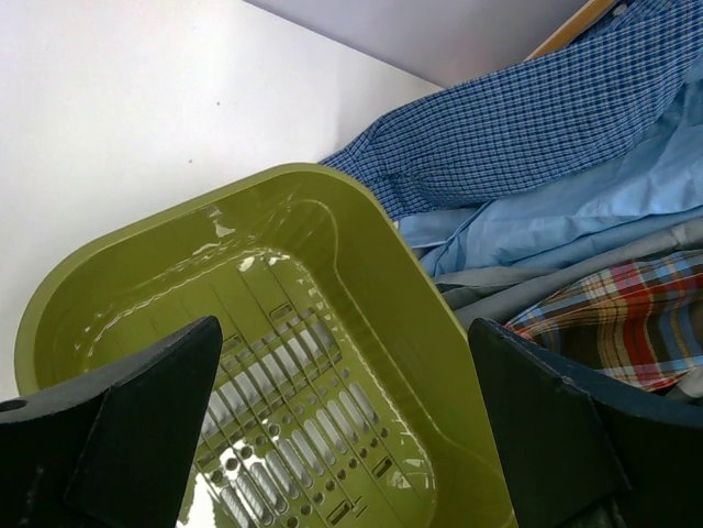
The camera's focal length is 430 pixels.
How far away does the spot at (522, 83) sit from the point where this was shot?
Approximately 0.389 meters.
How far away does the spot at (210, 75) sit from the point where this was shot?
Approximately 0.527 meters.
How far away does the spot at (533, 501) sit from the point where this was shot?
Approximately 0.099 meters.
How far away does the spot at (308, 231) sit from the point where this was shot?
Approximately 0.428 meters.
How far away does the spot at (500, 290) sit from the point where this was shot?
Approximately 0.476 meters.
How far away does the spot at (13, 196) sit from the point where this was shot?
Approximately 0.389 meters.
